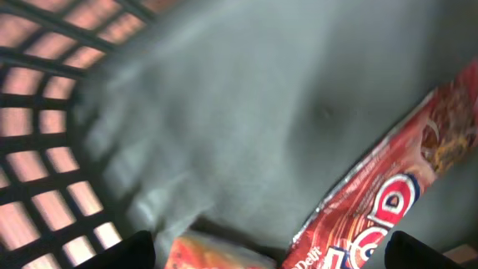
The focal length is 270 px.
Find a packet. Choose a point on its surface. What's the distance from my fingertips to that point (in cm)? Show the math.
Where the fingertips would meet: pixel (266, 246), depth ~ 9.5 cm
Packet: pixel (451, 121), depth ~ 15.6 cm
Ahead = object depth - fingertip depth = 15.6 - 9.5 = 6.1 cm
Right of the fingertips ~ 10.7 cm
Down from the fingertips ~ -5.1 cm
Distance = sqrt(ahead**2 + right**2 + down**2) = sqrt(6.1**2 + 10.7**2 + (-5.1)**2) = 13.3 cm
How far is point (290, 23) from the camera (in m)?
0.189
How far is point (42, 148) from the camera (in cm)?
18.3
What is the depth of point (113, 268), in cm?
7.6
